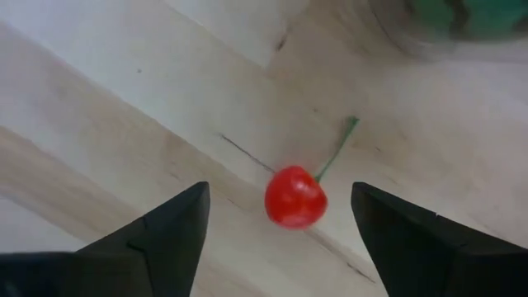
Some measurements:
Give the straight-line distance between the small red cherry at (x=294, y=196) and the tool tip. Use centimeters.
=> Looks like 0.3 centimeters.
